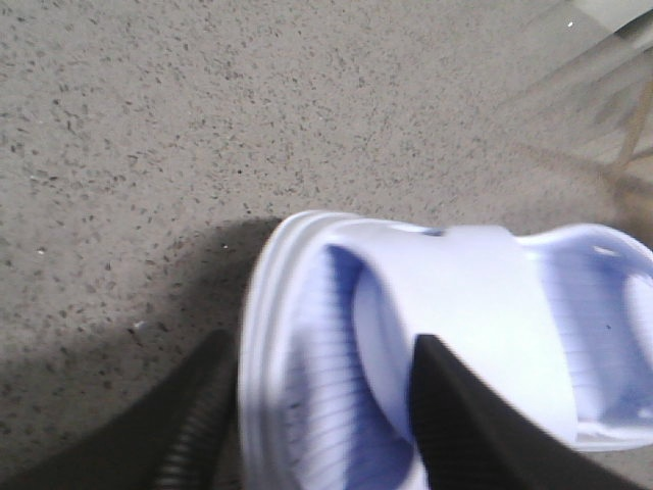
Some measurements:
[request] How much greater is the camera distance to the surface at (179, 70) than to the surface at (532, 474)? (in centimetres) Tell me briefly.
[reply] Looks like 13.4 cm.
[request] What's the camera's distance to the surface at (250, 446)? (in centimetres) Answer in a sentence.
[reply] It's about 11.7 cm away.
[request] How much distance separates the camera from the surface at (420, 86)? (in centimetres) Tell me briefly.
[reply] About 32.8 cm from the camera.
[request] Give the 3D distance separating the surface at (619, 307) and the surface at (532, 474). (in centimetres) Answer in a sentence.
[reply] It's about 18.6 cm.
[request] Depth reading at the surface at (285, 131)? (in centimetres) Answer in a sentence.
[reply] I'd say 23.3 cm.
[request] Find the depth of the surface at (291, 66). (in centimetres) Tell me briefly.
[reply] 25.3 cm from the camera.
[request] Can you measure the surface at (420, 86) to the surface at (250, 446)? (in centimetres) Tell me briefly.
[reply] ~26.6 cm
